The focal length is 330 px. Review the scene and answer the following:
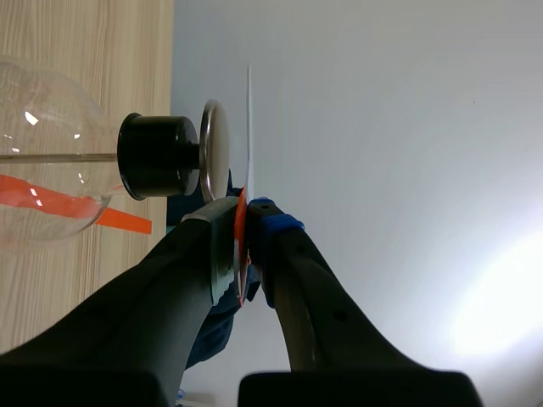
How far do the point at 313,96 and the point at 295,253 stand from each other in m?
0.887

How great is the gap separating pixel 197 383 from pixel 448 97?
1732 mm

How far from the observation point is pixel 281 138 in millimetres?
981

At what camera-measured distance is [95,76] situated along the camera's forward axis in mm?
326

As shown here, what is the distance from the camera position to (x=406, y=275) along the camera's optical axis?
4.168 ft

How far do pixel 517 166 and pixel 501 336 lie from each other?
2.859 ft

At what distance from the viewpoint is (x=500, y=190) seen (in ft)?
3.500

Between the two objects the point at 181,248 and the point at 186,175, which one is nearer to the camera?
the point at 181,248

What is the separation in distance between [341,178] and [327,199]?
87 millimetres

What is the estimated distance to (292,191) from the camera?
3.524 ft

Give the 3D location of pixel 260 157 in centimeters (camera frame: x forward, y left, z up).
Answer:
(101.1, 5.1, 13.5)

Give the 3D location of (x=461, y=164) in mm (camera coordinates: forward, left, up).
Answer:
(1022, -575, 117)

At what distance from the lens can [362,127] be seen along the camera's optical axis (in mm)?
963

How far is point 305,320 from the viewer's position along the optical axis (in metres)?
0.069

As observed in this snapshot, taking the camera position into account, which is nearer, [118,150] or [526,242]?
[118,150]

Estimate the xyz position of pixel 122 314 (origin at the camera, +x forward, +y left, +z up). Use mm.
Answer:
(63, 30, -22)

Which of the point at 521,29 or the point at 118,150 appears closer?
the point at 118,150

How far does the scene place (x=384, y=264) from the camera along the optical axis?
123.9 centimetres

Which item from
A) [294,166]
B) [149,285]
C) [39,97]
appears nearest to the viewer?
[149,285]

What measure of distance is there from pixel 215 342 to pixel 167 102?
0.455 m

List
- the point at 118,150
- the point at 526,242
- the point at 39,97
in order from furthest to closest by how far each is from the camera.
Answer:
the point at 526,242 > the point at 39,97 > the point at 118,150

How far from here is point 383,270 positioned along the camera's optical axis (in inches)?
49.44

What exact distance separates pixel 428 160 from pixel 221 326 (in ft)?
2.568
